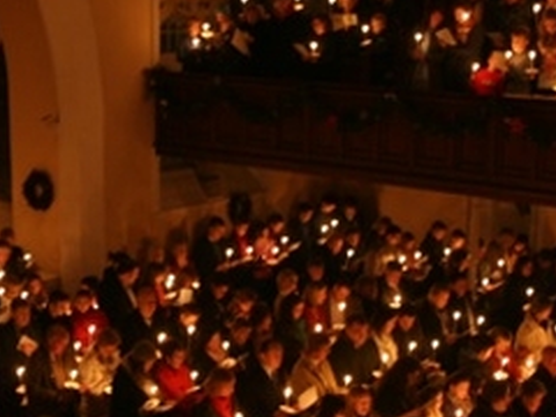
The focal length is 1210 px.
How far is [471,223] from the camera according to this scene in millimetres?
18539

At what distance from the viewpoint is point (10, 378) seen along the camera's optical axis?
11.3 m

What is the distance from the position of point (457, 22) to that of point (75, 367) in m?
6.25

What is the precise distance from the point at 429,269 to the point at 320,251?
183cm

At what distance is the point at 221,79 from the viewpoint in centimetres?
1585

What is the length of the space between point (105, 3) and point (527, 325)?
7170 millimetres

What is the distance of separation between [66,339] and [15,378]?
80cm

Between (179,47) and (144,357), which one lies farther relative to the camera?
(179,47)

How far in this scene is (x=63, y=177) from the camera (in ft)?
52.9

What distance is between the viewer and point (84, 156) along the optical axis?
1599cm

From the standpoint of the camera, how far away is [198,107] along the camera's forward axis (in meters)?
16.2

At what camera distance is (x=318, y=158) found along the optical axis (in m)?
15.3

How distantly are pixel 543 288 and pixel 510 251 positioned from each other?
0.77 meters

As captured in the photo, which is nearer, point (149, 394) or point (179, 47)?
point (149, 394)

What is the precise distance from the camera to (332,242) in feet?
52.4

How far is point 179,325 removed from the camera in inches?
483

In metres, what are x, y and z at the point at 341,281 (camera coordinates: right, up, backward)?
(0.76, -0.88, -14.71)

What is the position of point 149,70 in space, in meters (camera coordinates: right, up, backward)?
(-1.76, 1.87, -16.52)

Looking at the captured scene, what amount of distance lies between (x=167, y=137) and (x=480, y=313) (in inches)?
200

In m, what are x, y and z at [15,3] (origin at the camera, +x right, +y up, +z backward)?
(-3.83, 2.98, -17.59)
